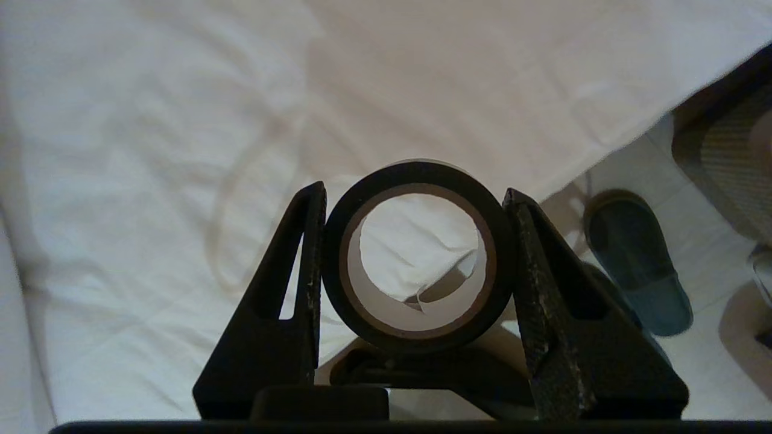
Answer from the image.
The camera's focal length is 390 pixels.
**From the image, estimate how long the slipper at (633, 266) really is.
[a] 12.4 cm
[b] 2.9 cm
[c] 6.0 cm
[d] 25.6 cm**
d

**Find the distance between the slipper at (633, 266) and the camera.
[a] 30.3 cm
[b] 15.4 cm
[c] 59.8 cm**
c

